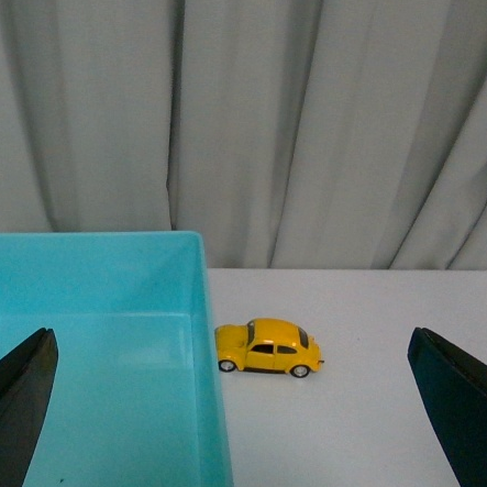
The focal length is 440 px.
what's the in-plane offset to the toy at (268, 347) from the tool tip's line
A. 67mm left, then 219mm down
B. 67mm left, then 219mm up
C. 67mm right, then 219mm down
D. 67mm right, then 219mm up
C
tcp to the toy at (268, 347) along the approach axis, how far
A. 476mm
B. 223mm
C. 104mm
B
